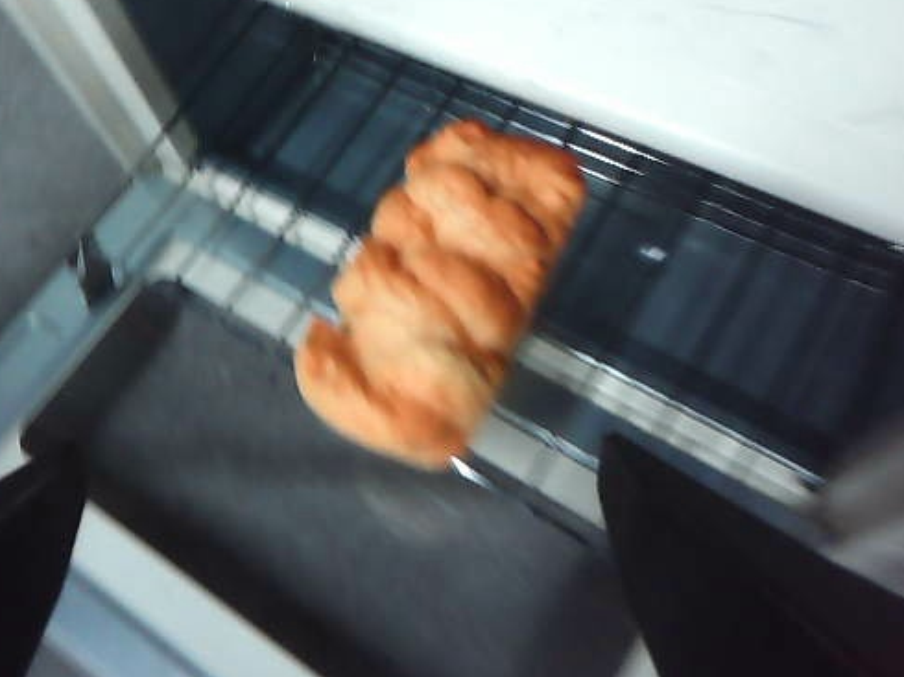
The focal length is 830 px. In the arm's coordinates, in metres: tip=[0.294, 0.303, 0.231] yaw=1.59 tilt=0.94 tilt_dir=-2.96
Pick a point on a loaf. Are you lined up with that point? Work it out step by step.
Loaf: at (441, 288)
Where the gripper would land if lowered vertically: (466, 650)
Gap right in the picture ≈ 0.009 m (measured parallel to the ground, though from here the point appears left of the landing spot)
Gap up in the picture ≈ 0.073 m
Picture right, in the arm's axes = (cos(yaw), sin(yaw)) = (cos(1.59), sin(1.59)) = (-0.019, 1.000)
Picture up, in the arm's axes = (-sin(yaw), cos(yaw)) = (-1.000, -0.019)
Move = gap right × picture right + gap up × picture up = 0.009 × (-0.019, 1.000) + 0.073 × (-1.000, -0.019) = (-0.073, 0.008) m
Target = tip + move = (0.294, 0.303) + (-0.073, 0.008) = (0.221, 0.311) m
Distance to move = √((-0.073)² + 0.008²) = 0.073 m
Lined up (within 0.02 m)? 0.073 ≥ 0.02, so no
